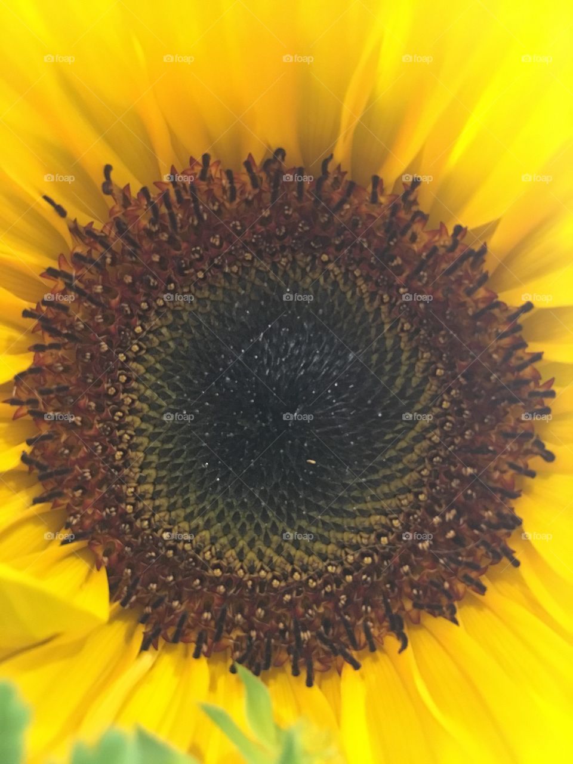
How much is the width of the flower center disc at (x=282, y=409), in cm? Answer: About 9.2 centimetres.
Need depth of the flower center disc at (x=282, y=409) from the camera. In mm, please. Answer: About 193 millimetres.
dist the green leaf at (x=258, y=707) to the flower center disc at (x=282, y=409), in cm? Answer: About 5.2 centimetres.
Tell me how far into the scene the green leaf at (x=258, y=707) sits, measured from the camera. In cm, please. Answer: About 18.4 centimetres.
